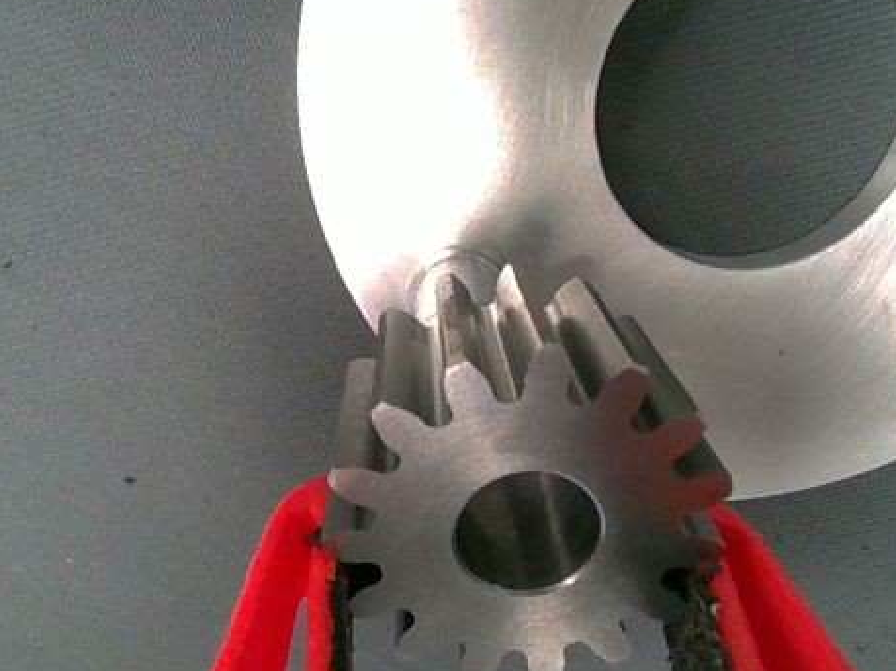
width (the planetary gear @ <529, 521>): 1.5 inches
